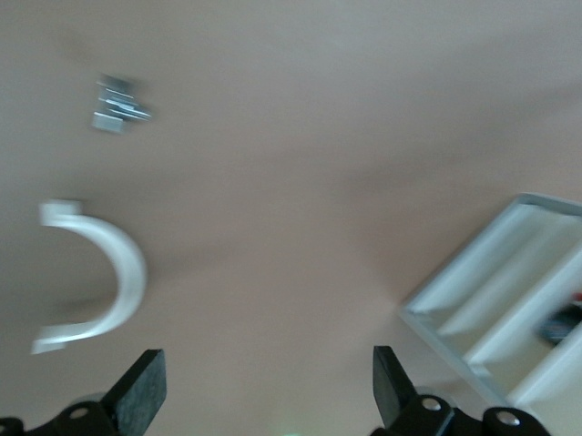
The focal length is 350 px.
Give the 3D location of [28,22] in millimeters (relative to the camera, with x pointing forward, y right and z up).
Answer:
(353, -261, 194)

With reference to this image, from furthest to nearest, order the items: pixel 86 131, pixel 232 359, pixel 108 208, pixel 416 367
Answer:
pixel 416 367, pixel 232 359, pixel 108 208, pixel 86 131

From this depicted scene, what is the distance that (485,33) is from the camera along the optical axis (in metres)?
0.470

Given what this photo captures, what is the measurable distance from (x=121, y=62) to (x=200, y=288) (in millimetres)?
290

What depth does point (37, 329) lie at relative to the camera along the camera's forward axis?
44.8 cm

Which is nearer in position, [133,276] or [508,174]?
[133,276]

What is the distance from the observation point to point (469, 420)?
104mm

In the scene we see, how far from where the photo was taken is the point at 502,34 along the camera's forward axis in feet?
1.562

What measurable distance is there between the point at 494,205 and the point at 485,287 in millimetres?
132

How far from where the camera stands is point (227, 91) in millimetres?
416

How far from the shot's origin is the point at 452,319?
0.552m

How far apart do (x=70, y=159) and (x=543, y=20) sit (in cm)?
63.6

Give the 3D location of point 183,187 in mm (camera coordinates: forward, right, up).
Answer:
(438, -133, 37)

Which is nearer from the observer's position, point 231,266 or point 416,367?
point 231,266

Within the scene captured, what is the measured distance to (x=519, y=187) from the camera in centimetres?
56.4

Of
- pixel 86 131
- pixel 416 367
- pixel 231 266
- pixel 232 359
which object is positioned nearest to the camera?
pixel 86 131

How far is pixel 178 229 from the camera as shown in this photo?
453mm

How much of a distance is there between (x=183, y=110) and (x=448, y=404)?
0.396 metres

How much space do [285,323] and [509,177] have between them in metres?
0.420

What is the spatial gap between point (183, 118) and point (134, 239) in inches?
6.41

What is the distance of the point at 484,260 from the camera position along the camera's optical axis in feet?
1.845

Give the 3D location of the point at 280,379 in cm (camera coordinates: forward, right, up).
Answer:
(56.6, -1.6, -26.1)

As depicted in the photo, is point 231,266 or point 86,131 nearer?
point 86,131
